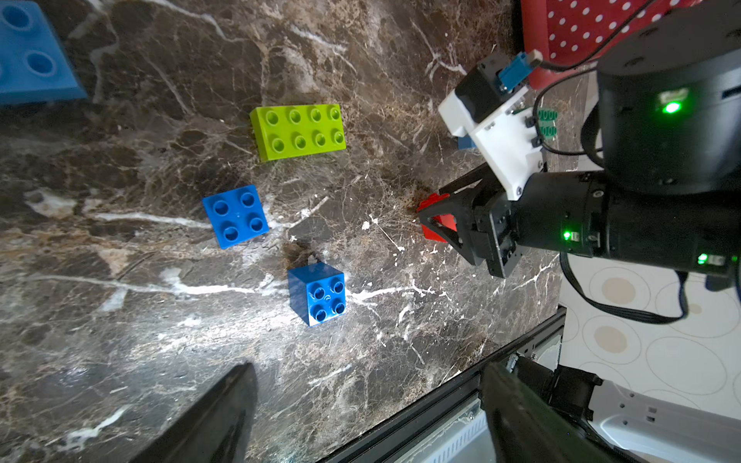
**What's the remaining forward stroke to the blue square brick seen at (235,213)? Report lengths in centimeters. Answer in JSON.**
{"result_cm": 9.1}

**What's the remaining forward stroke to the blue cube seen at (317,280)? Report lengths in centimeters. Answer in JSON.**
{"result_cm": 9.0}

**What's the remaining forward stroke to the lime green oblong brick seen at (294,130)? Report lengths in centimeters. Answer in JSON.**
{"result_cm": 13.0}

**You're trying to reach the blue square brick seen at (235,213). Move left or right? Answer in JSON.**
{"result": "left"}

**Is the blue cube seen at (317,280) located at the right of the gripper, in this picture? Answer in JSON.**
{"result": false}

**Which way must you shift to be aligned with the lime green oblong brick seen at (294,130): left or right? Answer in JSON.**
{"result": "left"}

